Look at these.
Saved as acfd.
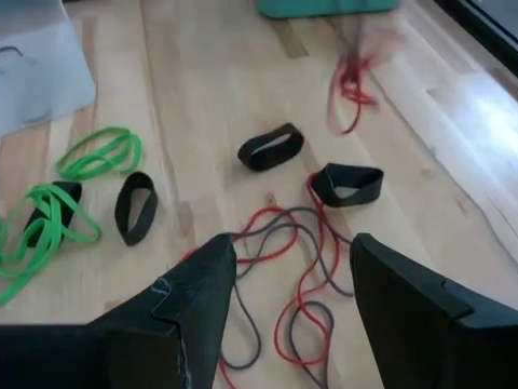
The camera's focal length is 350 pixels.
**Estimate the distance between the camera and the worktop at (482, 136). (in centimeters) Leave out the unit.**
29.7

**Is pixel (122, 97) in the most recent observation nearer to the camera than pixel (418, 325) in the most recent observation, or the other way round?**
pixel (418, 325) in the most recent observation

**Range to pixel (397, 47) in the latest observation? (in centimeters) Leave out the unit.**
37.1

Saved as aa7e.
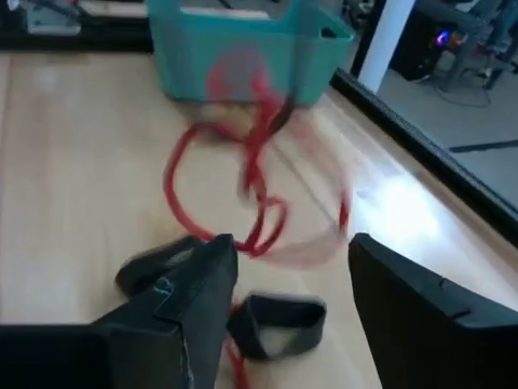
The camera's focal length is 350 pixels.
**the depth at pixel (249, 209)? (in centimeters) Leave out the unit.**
25.7

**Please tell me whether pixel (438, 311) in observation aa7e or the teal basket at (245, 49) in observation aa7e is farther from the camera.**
teal basket at (245, 49) in observation aa7e

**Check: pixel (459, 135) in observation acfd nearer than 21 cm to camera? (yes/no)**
No.

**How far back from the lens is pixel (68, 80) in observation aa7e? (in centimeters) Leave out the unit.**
34.8

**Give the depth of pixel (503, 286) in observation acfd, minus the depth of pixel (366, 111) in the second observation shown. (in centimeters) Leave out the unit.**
-17.5

